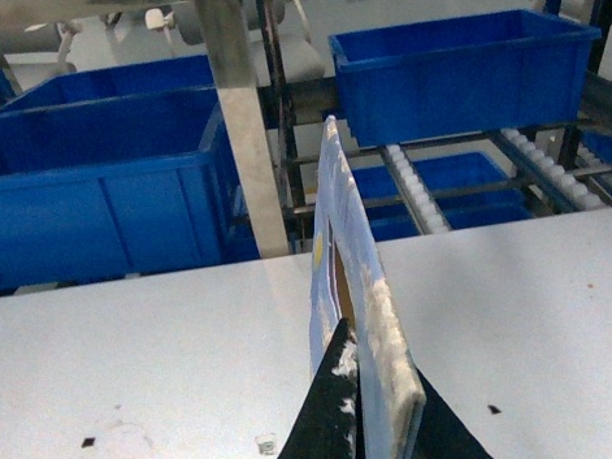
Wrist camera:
Can you tell how far pixel (x=486, y=134) is from the camera? Roughly is fine. Answer: 105 centimetres.
Along the viewing direction, how far away is pixel (x=576, y=263)? Roughly is fine. Answer: 57 centimetres.
Compute the depth of pixel (x=163, y=340) in camera coordinates. Roughly is fine. Answer: 57 centimetres.
Compute the norm of the vector from pixel (x=486, y=134) to pixel (x=555, y=293). Roughly is fine. Answer: 57 centimetres.
From this vantage point, how far off is pixel (x=187, y=371)? Roughly is fine. Answer: 53 centimetres.
